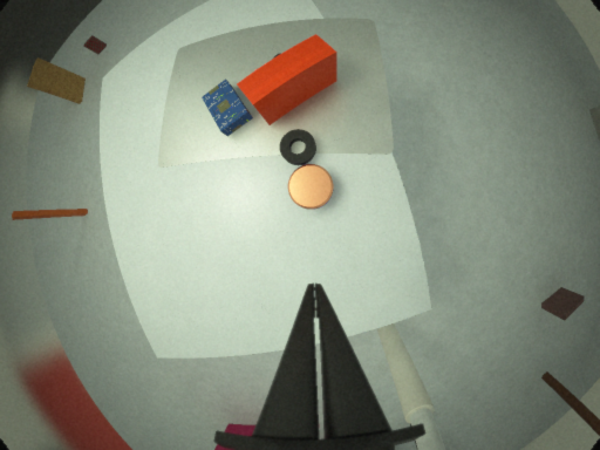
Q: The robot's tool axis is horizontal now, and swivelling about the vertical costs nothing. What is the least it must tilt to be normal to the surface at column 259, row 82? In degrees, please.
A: 90
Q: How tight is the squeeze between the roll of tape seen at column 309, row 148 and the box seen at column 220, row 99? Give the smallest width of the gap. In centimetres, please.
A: 9.1
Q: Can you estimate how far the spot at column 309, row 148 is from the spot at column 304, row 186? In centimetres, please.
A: 8.0
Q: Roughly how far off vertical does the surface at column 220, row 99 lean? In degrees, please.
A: 90
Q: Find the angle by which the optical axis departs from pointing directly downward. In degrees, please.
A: 9
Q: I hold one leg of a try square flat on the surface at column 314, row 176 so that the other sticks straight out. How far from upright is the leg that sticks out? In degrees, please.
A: 0
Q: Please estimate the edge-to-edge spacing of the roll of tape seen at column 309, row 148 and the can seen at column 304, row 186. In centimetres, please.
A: 0.7
